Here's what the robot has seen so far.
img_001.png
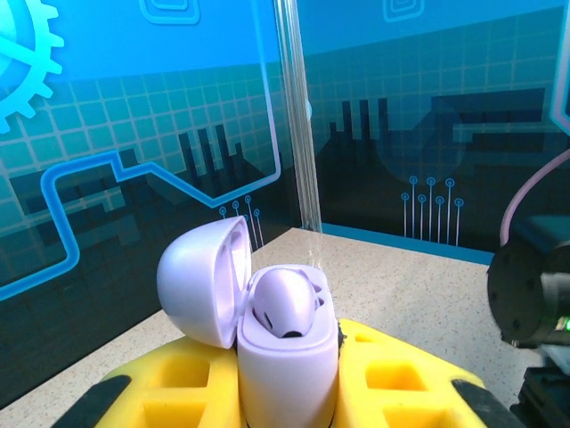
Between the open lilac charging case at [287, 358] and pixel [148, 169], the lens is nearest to the open lilac charging case at [287, 358].
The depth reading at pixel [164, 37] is 0.58 metres.
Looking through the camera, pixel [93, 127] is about 0.52 metres away.
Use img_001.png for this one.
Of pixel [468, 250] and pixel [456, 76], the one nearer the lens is pixel [456, 76].
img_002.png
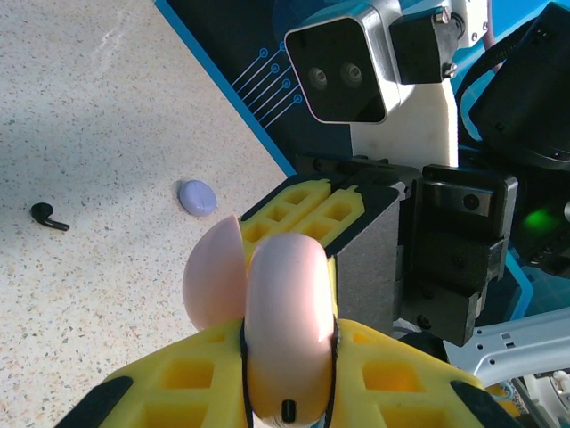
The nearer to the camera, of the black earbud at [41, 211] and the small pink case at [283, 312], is the small pink case.
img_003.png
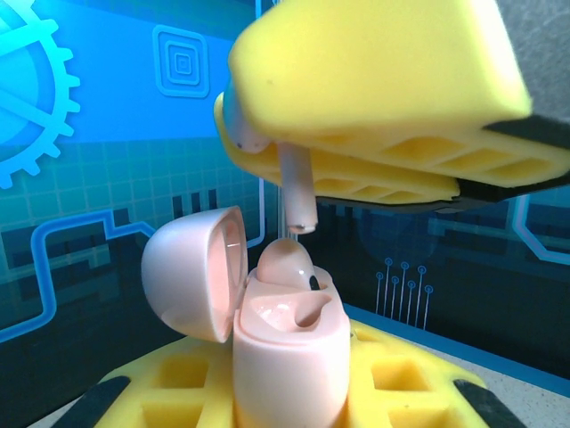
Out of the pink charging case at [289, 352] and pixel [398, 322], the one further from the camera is pixel [398, 322].
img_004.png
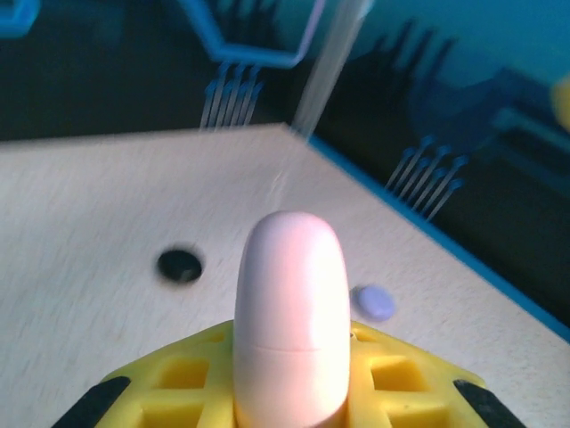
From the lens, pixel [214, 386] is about 0.06 metres away.
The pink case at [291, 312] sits 0.06 metres from the camera.
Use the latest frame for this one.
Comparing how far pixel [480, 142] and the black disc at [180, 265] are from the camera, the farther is pixel [480, 142].
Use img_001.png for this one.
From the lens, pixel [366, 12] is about 0.67 metres away.
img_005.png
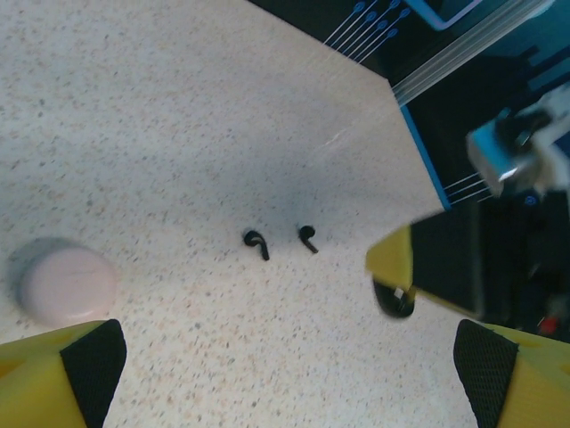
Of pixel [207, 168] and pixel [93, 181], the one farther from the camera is pixel [207, 168].
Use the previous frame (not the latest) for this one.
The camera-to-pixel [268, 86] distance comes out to 0.70 metres.
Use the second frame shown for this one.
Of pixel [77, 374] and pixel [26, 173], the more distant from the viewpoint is pixel [26, 173].
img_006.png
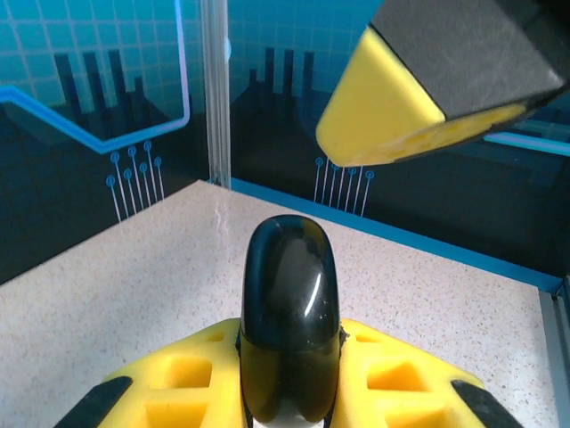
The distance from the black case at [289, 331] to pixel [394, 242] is 0.64 metres.
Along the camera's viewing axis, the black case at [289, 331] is 0.06 metres out.
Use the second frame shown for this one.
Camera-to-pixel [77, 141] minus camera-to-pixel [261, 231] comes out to 0.23 metres.
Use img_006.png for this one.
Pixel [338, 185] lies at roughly 0.74 metres from the camera.
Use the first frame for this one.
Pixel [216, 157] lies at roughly 0.70 metres from the camera.
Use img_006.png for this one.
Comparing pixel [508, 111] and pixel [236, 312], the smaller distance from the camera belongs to pixel [508, 111].
